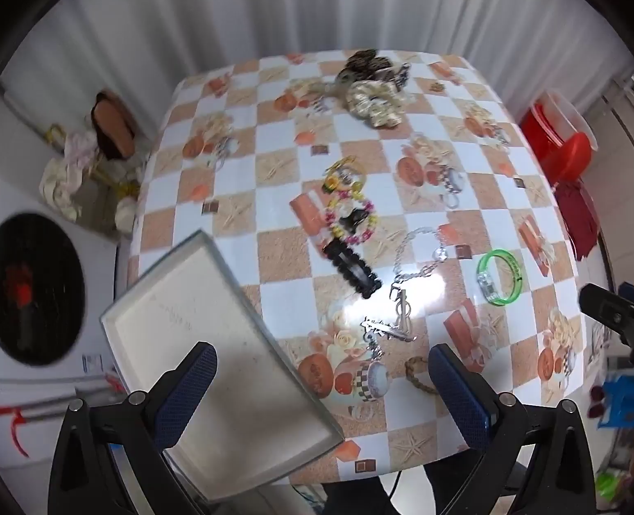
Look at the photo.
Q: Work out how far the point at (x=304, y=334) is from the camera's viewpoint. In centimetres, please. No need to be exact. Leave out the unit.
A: 27
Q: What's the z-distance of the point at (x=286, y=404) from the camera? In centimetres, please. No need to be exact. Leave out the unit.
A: 25
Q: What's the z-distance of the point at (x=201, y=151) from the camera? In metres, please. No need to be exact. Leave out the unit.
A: 0.37
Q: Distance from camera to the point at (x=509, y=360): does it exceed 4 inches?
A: Yes.
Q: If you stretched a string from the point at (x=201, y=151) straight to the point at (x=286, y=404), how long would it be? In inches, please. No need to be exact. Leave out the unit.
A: 16
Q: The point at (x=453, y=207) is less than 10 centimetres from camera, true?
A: No.
